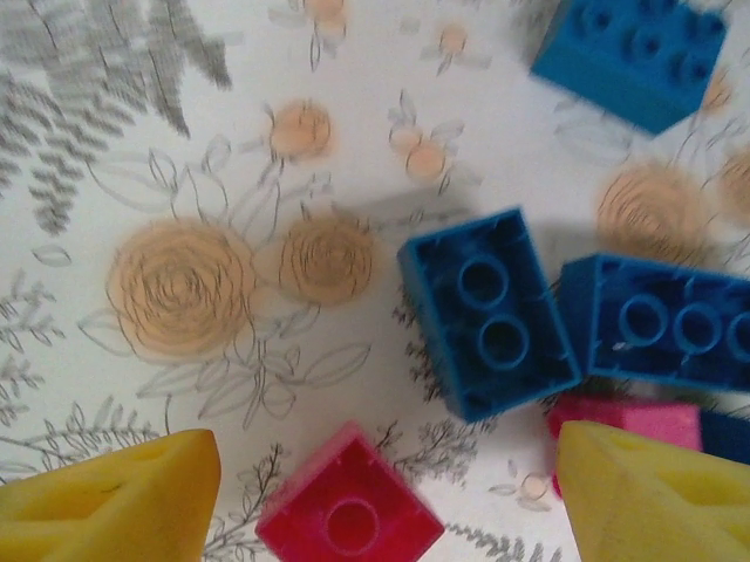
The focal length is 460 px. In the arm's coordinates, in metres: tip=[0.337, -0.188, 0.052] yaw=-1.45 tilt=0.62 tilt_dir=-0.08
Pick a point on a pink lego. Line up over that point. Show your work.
Pink lego: pixel (349, 515)
Where the gripper would land: (369, 422)
Error right in the image ≈ -0.006 m
Error up in the image ≈ -0.019 m
Image right, in the arm's axes = (cos(yaw), sin(yaw)) = (cos(-1.45), sin(-1.45)) = (0.121, -0.993)
Image up, in the arm's axes = (-sin(yaw), cos(yaw)) = (0.993, 0.121)
Move = error right × image right + error up × image up = -0.006 × (0.121, -0.993) + (-0.019) × (0.993, 0.121) = (-0.020, 0.004) m
Goal = tip + move = (0.337, -0.188) + (-0.020, 0.004) = (0.317, -0.184) m
Distance to move = √((-0.020)² + 0.004²) = 0.02040 m
Already lined up (within 0.02 m)? 0.02040 ≥ 0.02, so no
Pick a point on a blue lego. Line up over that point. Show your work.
Blue lego: pixel (486, 310)
Where the gripper would land: (369, 422)
Error right in the image ≈ 0.029 m
Error up in the image ≈ 0.030 m
Image right, in the arm's axes = (cos(yaw), sin(yaw)) = (cos(-1.45), sin(-1.45)) = (0.121, -0.993)
Image up, in the arm's axes = (-sin(yaw), cos(yaw)) = (0.993, 0.121)
Move = error right × image right + error up × image up = 0.029 × (0.121, -0.993) + 0.030 × (0.993, 0.121) = (0.033, -0.025) m
Goal = tip + move = (0.337, -0.188) + (0.033, -0.025) = (0.370, -0.213) m
Distance to move = √(0.033² + (-0.025)²) = 0.041 m
Already lined up (within 0.02 m)? 0.041 ≥ 0.02, so no
